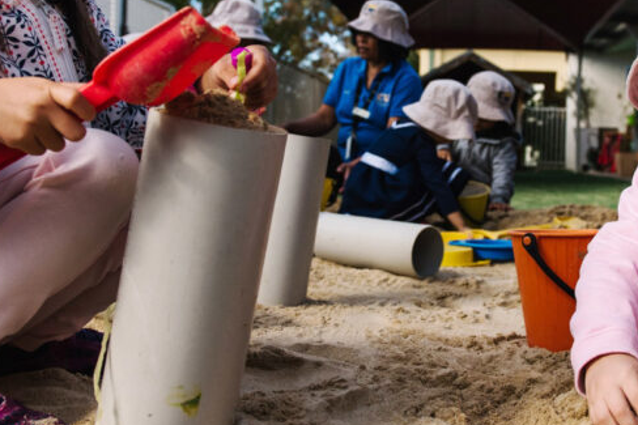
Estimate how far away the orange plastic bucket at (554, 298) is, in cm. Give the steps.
Edges: (553, 229), (553, 352)
Physical size ≈ 30.9 cm
Size in the image = 352 − 229 = 123 px
Focal length ≈ 850 px
Depth = focal length × physical size ÷ size in the image = 850 × 30.9 ÷ 123 = 213.5 cm
